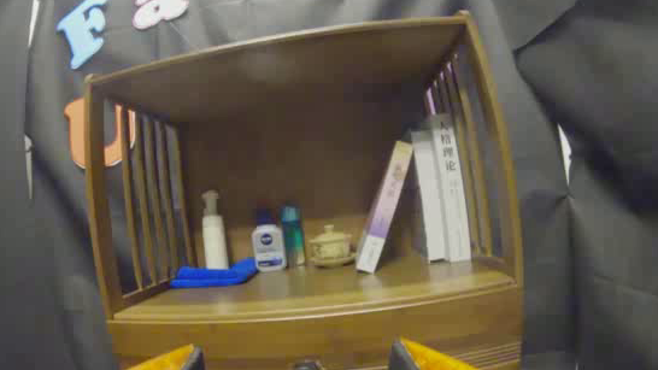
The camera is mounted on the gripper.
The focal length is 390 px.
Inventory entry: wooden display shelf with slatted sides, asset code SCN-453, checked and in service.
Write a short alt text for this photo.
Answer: A wooden shelf unit with slatted sides holds bottles, a cloth, a lidded pot and books in front of dark fabric.
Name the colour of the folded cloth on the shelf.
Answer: Blue
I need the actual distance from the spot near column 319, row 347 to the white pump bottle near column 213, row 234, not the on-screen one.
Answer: Roughly 50.8 cm.
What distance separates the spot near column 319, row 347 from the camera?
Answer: It's 51.0 cm away.
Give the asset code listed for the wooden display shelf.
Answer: SCN-453
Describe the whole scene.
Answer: An open wooden shelf unit with slatted sides stands before a dark, wrinkled fabric backdrop with colourful letters at the upper left. On the shelf are a cloth, several bottles, a small lidded pot and some upright and leaning books. Two orange and black gripper fingers show at the bottom edge.
